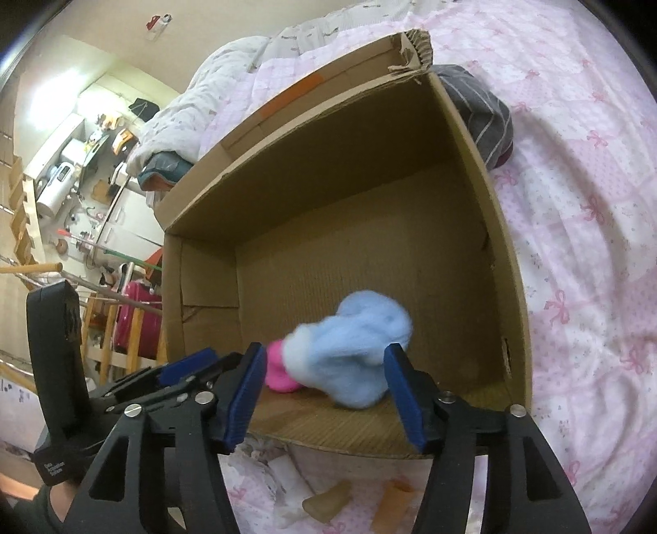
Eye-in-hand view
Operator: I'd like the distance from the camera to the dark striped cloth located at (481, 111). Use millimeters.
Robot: Approximately 137 mm.
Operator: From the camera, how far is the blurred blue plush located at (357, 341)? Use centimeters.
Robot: Looks like 14.7 cm.
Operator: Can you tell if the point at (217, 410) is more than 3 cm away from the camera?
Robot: Yes.
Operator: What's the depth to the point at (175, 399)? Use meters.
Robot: Estimated at 0.107 m.
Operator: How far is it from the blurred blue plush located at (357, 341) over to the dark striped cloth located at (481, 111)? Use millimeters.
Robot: ~200 mm
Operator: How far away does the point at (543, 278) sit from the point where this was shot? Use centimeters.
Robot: Approximately 13.5 cm.
